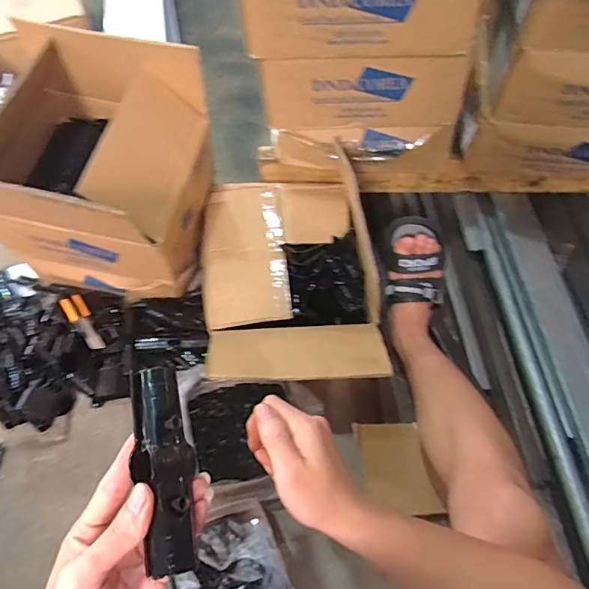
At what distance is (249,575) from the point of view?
703 millimetres

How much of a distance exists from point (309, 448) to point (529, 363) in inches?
22.90

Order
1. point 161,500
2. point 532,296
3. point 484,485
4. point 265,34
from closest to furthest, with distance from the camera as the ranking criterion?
1. point 161,500
2. point 484,485
3. point 265,34
4. point 532,296

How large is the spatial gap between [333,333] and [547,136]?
0.49 meters

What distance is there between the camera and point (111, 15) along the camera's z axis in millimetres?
1081

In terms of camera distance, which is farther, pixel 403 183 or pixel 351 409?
pixel 403 183

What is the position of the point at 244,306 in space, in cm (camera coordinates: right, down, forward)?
(-8.2, 2.0, 77.4)

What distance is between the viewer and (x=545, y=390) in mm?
799

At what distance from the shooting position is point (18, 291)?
3.087ft

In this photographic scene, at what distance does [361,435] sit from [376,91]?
0.53 metres

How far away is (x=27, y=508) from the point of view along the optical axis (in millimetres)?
768

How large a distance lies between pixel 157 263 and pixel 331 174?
36.0cm

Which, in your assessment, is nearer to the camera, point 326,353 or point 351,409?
point 326,353

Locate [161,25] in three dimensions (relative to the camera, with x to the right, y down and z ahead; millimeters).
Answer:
(-297, -600, 1055)

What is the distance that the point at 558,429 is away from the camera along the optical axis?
77.0 cm

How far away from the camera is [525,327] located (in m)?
0.86

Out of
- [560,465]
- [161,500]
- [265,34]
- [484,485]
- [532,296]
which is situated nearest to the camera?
[161,500]

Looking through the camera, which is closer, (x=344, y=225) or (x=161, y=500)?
(x=161, y=500)

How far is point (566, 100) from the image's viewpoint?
2.344ft

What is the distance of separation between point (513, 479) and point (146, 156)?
0.65m

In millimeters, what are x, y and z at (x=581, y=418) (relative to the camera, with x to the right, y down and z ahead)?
(465, 201, 767)

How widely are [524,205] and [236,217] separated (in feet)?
1.86

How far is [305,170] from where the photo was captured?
0.91 m
